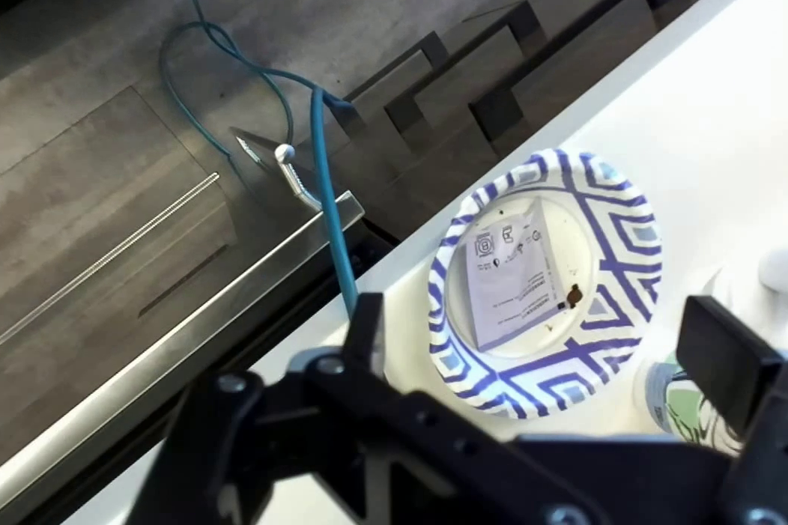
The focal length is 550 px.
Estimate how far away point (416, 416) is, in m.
0.092
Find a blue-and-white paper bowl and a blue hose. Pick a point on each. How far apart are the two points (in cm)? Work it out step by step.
Blue-and-white paper bowl: pixel (524, 387), depth ≈ 31.5 cm
Blue hose: pixel (218, 35), depth ≈ 96.5 cm
Gap in the image plane ≈ 62.7 cm
Depth gap = 96.5 − 31.5 = 65.0 cm
Distance = √(gap in the image plane² + depth gap²) = √(62.7² + 65.0²) = 90.3 cm
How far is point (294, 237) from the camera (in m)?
0.318
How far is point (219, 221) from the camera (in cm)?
102.9
